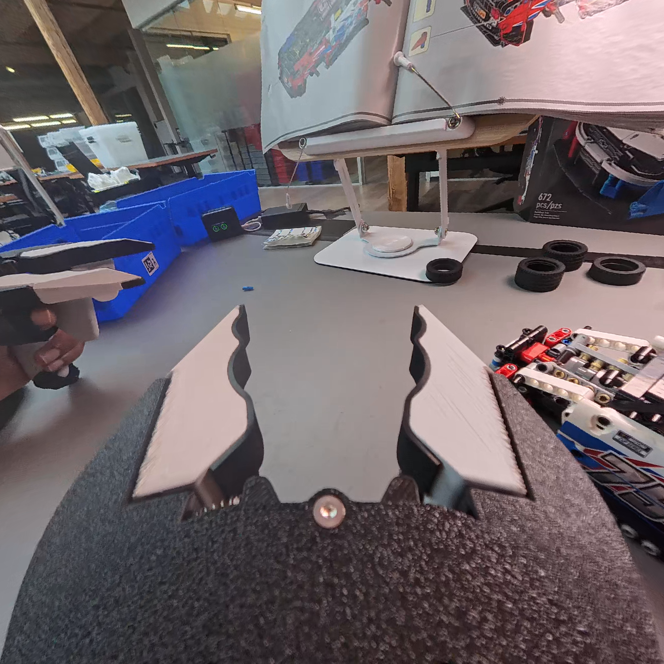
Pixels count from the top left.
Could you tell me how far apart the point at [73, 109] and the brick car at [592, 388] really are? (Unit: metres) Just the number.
7.850

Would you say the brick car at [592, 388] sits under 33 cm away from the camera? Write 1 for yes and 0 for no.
1

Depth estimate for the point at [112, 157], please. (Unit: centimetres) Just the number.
351.6

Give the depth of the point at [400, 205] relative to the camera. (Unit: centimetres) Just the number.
258.0

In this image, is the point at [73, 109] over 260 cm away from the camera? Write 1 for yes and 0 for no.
1

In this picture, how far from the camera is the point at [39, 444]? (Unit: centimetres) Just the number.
24.6

